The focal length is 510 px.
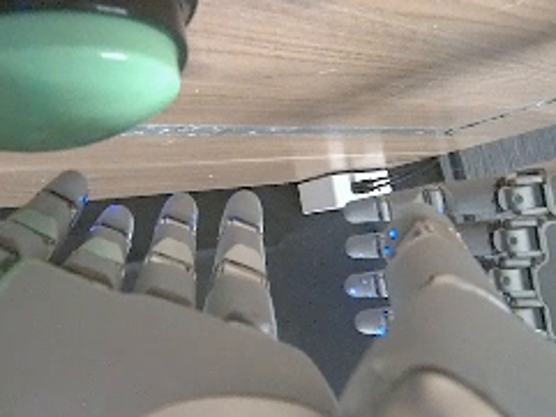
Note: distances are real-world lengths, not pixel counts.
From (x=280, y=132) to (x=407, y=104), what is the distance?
0.095 meters

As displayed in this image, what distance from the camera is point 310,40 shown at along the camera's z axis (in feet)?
0.713

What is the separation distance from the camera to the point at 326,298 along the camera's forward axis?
0.765m

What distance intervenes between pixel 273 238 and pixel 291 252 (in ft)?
0.114

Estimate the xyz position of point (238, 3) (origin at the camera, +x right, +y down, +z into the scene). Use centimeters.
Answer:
(-1.4, -6.4, 17.0)

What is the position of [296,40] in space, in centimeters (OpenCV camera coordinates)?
(0.6, -6.5, 21.3)

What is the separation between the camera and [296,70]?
0.831ft

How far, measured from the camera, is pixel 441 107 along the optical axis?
43.3 centimetres

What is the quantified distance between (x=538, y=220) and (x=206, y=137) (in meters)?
0.204

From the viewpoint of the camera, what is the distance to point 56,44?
100 millimetres

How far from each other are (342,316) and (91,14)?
705mm

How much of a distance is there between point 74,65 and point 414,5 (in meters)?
0.149

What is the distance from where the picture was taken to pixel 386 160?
723 mm

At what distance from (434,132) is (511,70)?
0.718 ft

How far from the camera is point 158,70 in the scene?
0.117 metres

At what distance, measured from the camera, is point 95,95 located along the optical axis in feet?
0.372

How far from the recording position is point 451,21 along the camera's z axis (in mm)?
238

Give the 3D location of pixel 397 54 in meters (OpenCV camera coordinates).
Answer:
(0.058, -0.072, 0.265)
